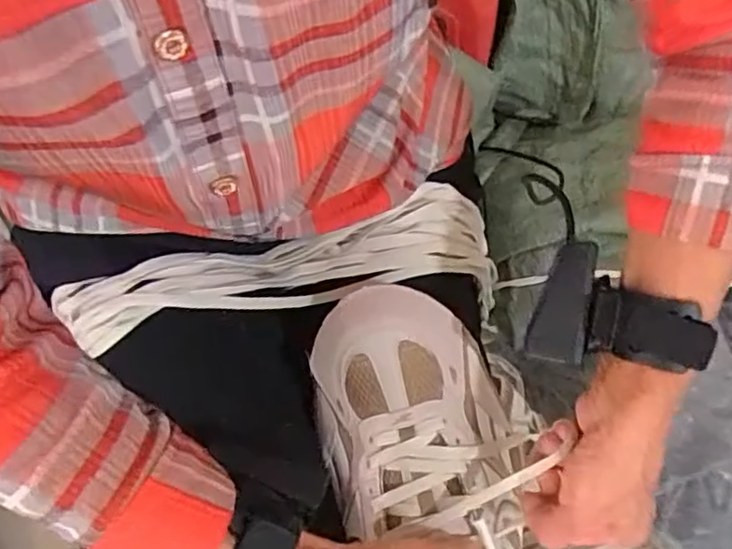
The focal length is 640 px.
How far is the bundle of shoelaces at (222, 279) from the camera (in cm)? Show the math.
Edges: (52, 293), (486, 248)
Physical span ≈ 30.8 cm
Span in pixels = √((486 − 52)² + (293 − 248)²) = 436 px
Depth = focal length × physical span / span in pixels = 640 × 30.8 / 436 = 45.2 cm
